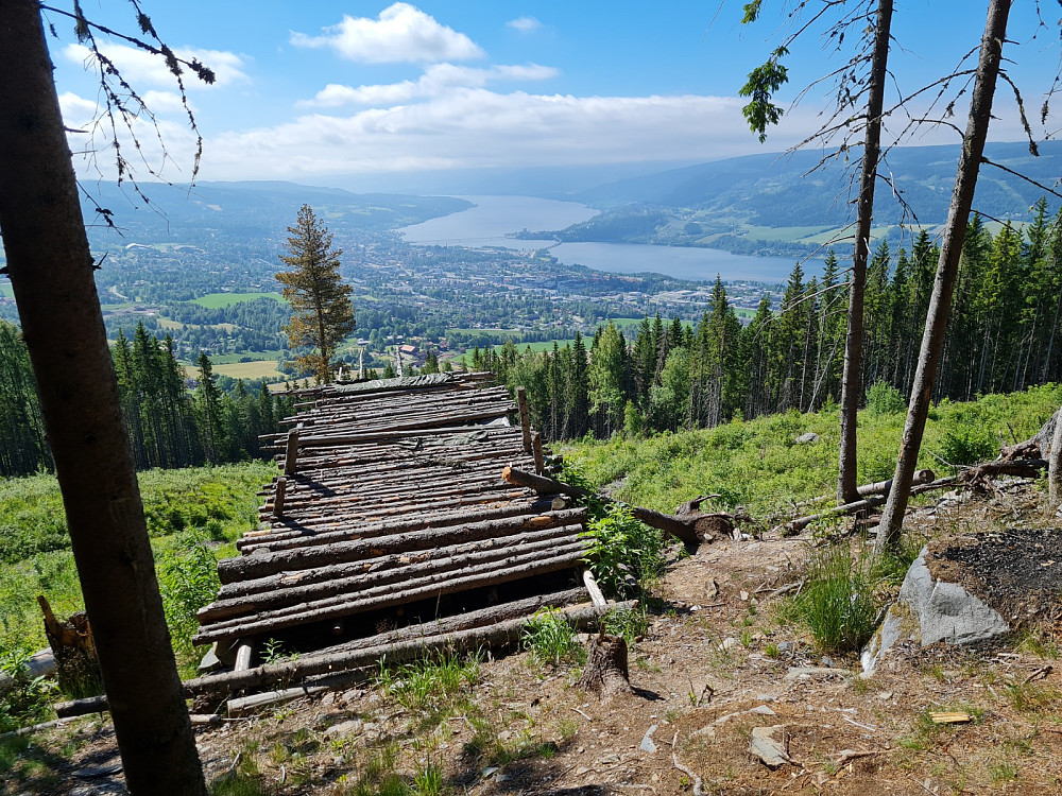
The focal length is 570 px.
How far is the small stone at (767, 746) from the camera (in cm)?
377.3
